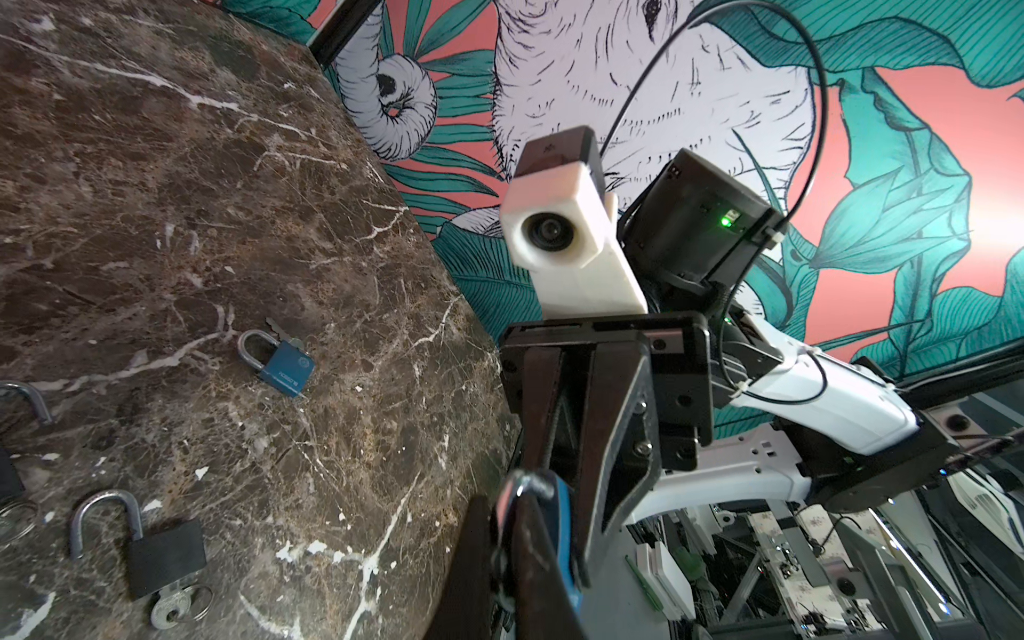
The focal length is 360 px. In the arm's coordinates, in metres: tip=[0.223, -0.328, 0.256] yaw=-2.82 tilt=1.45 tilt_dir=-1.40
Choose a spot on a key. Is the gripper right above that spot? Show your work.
Key: pixel (166, 615)
Going straight down, the gripper lands: below the picture
Error right in the picture: about 0.004 m
Error up in the picture: about 0.020 m
Picture right, in the arm's axes = (cos(yaw), sin(yaw)) = (cos(-2.82), sin(-2.82)) = (-0.949, -0.316)
Picture up, in the arm's axes = (-sin(yaw), cos(yaw)) = (0.316, -0.949)
Move = error right * picture right + error up * picture up = 0.004 * (-0.949, -0.316) + 0.020 * (0.316, -0.949) = (0.003, -0.020) m
Target = tip + move = (0.223, -0.328) + (0.003, -0.020) = (0.226, -0.348) m
Distance to move = sqrt(0.003^2 + (-0.020)^2) = 0.02022 m
Lined up (within 0.02 m)? 0.02022 >= 0.02, so no
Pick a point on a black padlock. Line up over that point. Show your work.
Black padlock: pixel (166, 559)
Going straight down, the gripper lands: below the picture
Error right in the picture: about -0.013 m
Error up in the picture: about 0.039 m
Picture right, in the arm's axes = (cos(yaw), sin(yaw)) = (cos(-2.82), sin(-2.82)) = (-0.949, -0.316)
Picture up, in the arm's axes = (-sin(yaw), cos(yaw)) = (0.316, -0.949)
Move = error right * picture right + error up * picture up = -0.013 * (-0.949, -0.316) + 0.039 * (0.316, -0.949) = (0.025, -0.033) m
Target = tip + move = (0.223, -0.328) + (0.025, -0.033) = (0.248, -0.361) m
Distance to move = sqrt(0.025^2 + (-0.033)^2) = 0.041 m
Lined up to begin with (within 0.02 m)? 0.041 >= 0.02, so no
